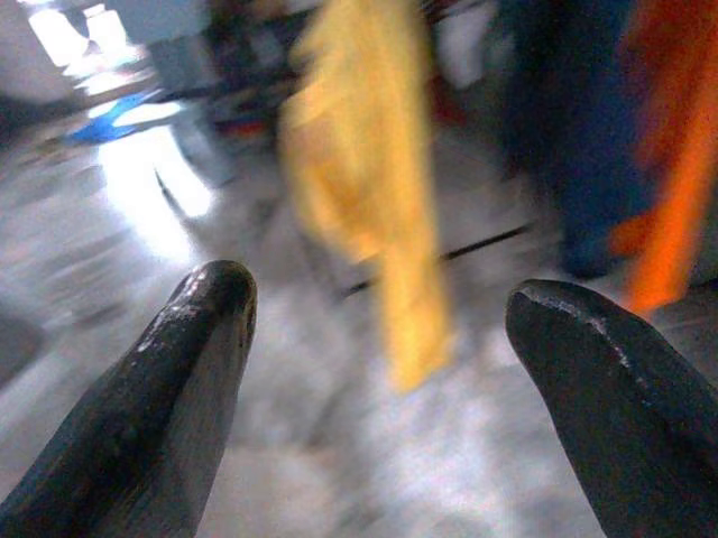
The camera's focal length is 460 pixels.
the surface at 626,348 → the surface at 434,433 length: 33 in
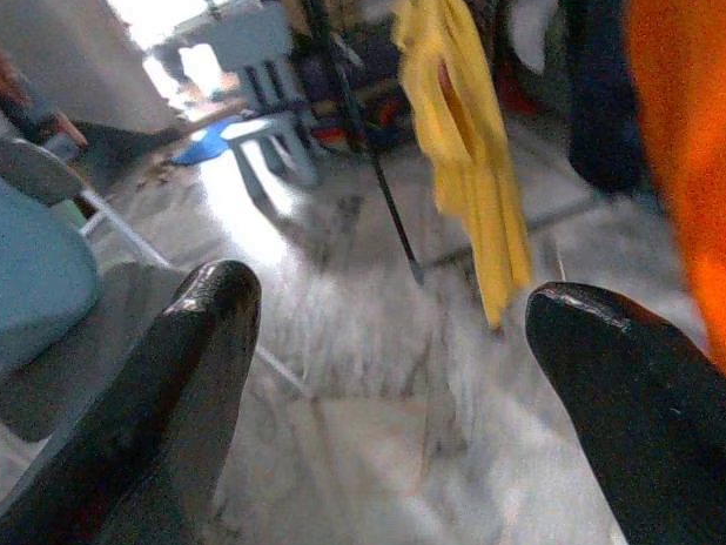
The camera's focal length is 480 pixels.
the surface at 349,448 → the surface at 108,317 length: 20 in
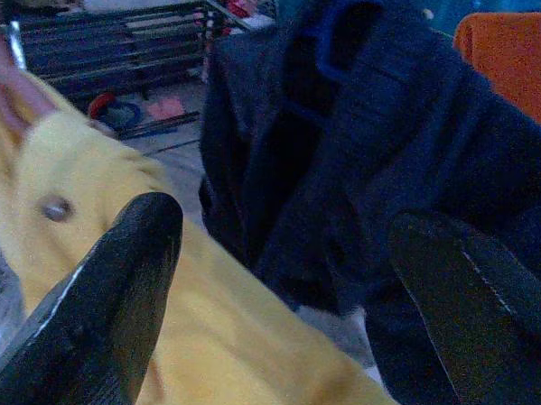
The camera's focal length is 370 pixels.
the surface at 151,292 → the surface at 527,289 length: 3 in
